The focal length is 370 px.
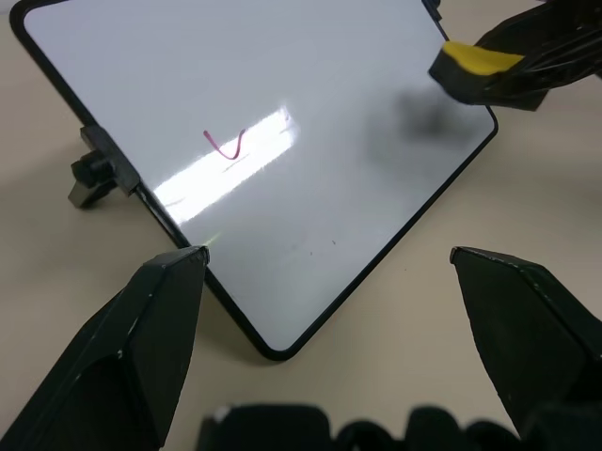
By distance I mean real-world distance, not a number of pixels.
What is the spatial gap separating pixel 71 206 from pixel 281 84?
139 mm

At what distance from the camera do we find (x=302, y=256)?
0.630ft

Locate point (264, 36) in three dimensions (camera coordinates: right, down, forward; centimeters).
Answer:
(-2.0, -10.6, 20.5)

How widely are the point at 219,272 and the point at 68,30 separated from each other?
123 millimetres

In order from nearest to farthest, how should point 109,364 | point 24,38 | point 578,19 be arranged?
1. point 109,364
2. point 24,38
3. point 578,19

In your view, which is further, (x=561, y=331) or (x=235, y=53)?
(x=235, y=53)

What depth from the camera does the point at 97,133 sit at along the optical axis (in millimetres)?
147

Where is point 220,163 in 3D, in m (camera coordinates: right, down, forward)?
(-0.039, -0.030, 0.179)

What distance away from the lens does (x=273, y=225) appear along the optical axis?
18.7 cm

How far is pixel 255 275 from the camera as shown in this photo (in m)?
0.177

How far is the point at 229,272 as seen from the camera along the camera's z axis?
6.72 inches

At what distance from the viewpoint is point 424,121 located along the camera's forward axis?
25.7 centimetres

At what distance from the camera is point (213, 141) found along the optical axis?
179 mm

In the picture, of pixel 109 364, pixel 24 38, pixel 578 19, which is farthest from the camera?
pixel 578 19

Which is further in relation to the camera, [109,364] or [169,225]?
[169,225]

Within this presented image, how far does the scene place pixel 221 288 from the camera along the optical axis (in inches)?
6.56

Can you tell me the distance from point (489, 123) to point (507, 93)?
106mm

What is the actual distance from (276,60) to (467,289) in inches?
6.49

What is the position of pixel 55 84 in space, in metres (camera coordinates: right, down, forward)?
(-0.101, -0.059, 0.151)

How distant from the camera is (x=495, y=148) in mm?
303

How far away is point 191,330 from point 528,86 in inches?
7.91

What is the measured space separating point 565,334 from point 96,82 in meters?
0.183

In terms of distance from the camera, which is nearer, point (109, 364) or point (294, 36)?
point (109, 364)
